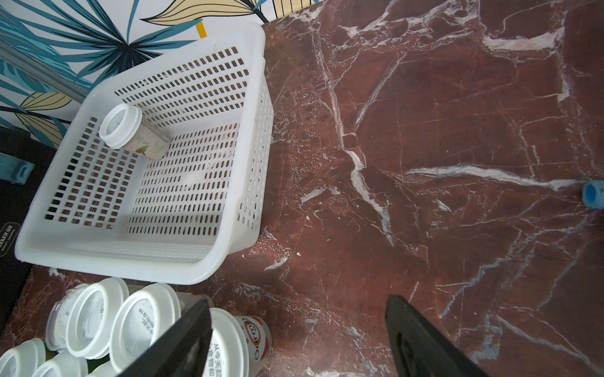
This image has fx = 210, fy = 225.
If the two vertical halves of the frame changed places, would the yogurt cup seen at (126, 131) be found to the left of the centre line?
no
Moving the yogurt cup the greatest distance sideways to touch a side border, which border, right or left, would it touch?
right
